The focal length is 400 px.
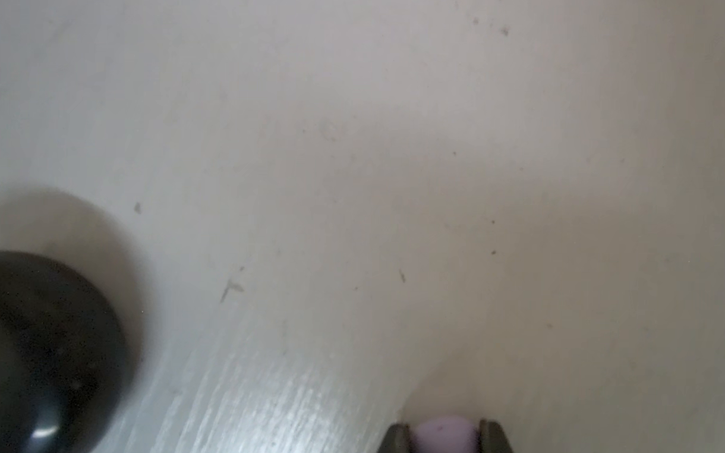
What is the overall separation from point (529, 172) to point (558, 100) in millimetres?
18

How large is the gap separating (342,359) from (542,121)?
73mm

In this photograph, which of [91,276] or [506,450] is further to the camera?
[91,276]

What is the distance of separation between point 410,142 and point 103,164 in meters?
0.072

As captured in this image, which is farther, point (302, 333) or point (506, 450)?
point (302, 333)

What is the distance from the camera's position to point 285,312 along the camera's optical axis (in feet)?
0.337

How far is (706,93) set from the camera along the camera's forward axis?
0.267 ft

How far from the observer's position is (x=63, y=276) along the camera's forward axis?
0.101m

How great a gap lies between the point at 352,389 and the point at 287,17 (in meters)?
0.085

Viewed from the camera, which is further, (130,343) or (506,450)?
(130,343)

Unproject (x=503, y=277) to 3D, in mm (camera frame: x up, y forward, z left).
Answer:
(-12, 93, -35)

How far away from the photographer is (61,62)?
0.355 feet

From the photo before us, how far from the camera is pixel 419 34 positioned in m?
0.093

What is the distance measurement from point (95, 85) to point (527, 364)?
12.0 centimetres

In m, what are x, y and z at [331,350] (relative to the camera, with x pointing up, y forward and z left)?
(-0.028, 0.102, 0.006)

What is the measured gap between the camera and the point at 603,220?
8.7 cm

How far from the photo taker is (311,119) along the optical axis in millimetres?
98

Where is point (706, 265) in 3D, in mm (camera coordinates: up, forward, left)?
(-9, 83, -83)

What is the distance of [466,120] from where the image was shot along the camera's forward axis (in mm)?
92

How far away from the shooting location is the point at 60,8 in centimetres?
10.8
